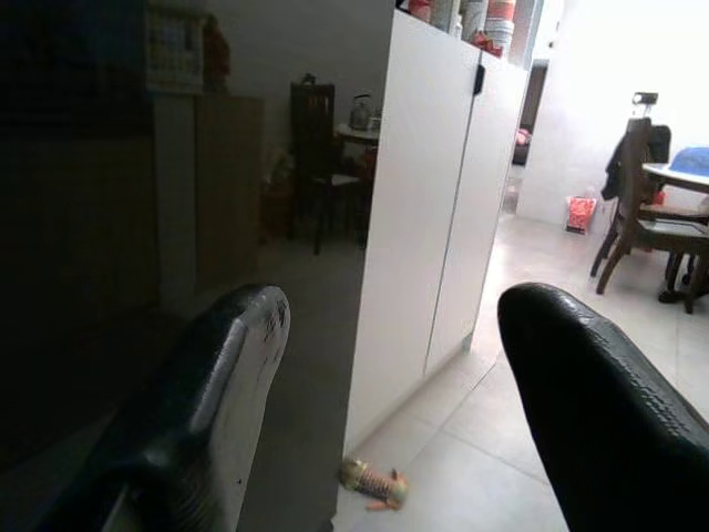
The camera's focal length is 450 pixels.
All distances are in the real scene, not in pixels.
Input: Measure the straight-line distance from point (547, 447) to point (607, 368). Roughly is fine. Reply in plain English.
Output: Around 2 centimeters, point to point.
Input: Measure the straight-line distance from point (559, 302) to point (268, 365). Roughly is fine. Reply in plain English.
Output: Around 6 centimeters, point to point.
Input: Measure the straight-line distance from point (379, 488) to point (464, 98). Roughly is fine. Reply in plain English.
Output: Around 91 centimeters, point to point.
Input: Is point (559, 302) less than 3.5 centimeters from the camera? Answer yes or no.
Output: No
Input: Am I right that point (379, 488) is closer to the camera than point (268, 365), or not? Answer yes or no.
Output: No
Input: So how far away from us is point (607, 368) in this picture? Roughly is fine. Reply in plain English.
Output: Close to 7 centimeters.
